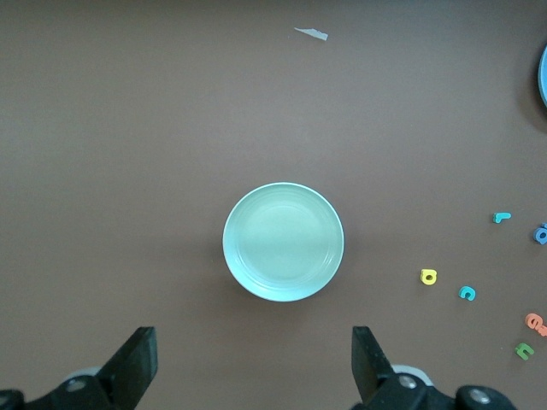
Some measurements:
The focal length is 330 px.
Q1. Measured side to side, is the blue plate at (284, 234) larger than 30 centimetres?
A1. no

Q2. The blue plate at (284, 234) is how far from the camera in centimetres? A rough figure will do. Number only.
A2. 56

